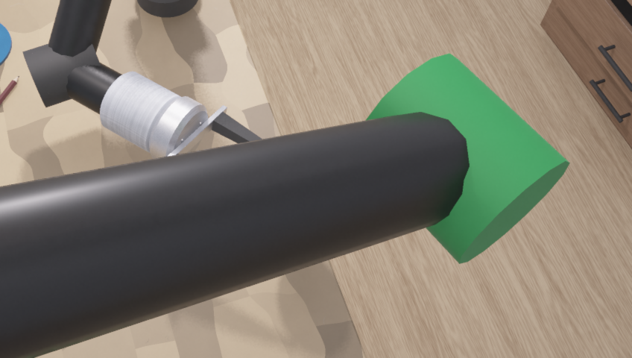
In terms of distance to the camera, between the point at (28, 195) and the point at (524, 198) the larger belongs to the point at (524, 198).
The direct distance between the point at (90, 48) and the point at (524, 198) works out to 20 in.
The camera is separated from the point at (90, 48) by 30 in.
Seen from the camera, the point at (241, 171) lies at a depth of 14 in.
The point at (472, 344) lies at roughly 56 in from the camera.
